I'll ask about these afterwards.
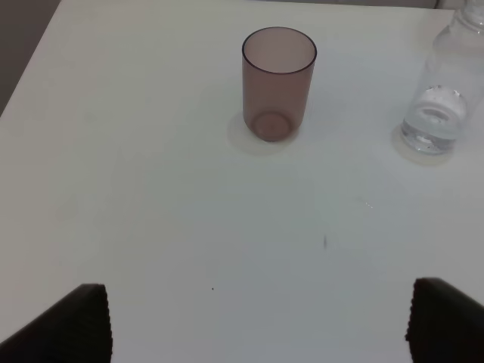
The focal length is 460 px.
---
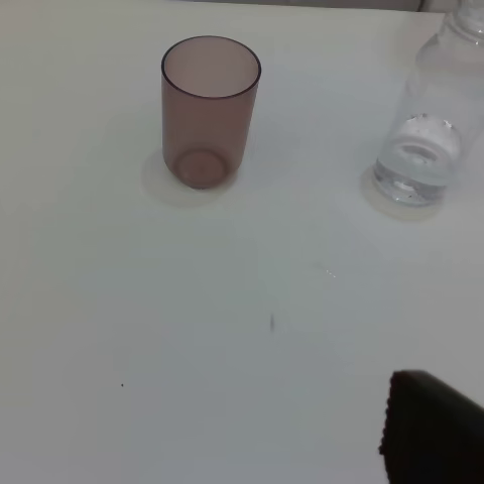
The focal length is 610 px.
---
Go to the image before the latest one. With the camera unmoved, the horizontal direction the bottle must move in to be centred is left.
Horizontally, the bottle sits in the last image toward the right.
